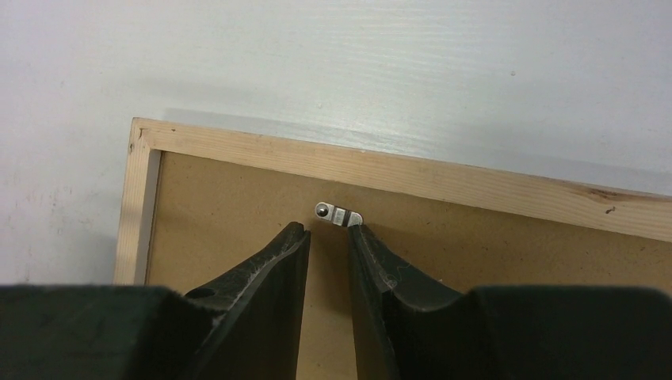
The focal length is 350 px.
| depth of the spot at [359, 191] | 14.8 cm |
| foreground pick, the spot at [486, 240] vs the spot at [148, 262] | The spot at [486, 240] |
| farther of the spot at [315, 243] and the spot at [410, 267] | The spot at [315, 243] |
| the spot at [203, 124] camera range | 18.4 cm |
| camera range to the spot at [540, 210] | 12.3 cm |
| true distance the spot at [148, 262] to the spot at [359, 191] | 12.3 cm |
